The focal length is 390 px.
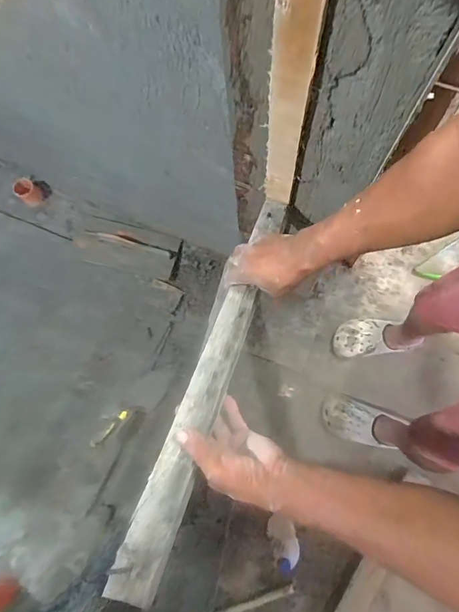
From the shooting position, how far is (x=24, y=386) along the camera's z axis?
1271 millimetres

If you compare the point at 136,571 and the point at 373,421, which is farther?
the point at 373,421

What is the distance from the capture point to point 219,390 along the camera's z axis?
1.613 feet

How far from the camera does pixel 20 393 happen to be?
126.3cm

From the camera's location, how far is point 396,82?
1.202 feet

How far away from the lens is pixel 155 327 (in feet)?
4.189

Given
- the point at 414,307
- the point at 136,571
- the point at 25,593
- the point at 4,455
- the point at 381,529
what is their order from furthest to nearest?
the point at 4,455
the point at 25,593
the point at 414,307
the point at 136,571
the point at 381,529

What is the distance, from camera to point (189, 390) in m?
0.485

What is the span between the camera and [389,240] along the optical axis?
0.386 metres

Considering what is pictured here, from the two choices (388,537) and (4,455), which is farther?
(4,455)

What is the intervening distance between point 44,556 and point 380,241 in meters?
1.330

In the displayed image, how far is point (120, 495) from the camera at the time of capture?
44.92 inches

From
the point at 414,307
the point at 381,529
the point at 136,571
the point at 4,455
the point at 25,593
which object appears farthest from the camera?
the point at 4,455

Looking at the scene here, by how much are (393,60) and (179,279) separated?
101.0 cm

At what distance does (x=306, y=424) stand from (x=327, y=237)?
89.5 centimetres

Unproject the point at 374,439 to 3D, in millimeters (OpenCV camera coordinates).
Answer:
(445, 407, 1135)

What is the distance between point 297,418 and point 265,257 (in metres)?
0.820

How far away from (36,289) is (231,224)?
2.237 feet

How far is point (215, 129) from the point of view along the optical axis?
2.154ft

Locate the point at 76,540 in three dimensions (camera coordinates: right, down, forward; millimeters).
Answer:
(-450, 699, 1173)

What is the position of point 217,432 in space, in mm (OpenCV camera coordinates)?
(-13, 163, 495)

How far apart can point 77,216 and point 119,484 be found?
0.888 m

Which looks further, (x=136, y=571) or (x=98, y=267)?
(x=98, y=267)
